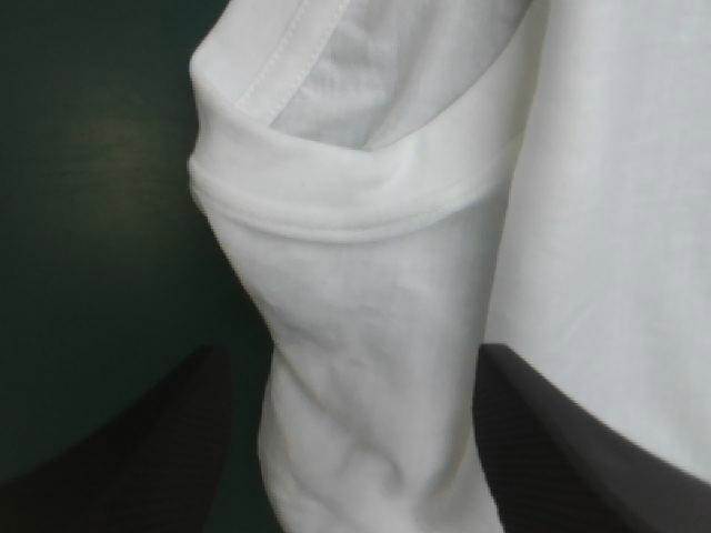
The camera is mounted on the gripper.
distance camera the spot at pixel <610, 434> 82 mm
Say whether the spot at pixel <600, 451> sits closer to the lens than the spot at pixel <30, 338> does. Yes
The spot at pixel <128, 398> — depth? 182 mm
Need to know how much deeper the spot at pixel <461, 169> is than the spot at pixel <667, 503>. 89 mm
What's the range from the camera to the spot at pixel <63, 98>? 159 mm
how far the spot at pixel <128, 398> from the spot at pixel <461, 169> 130 mm
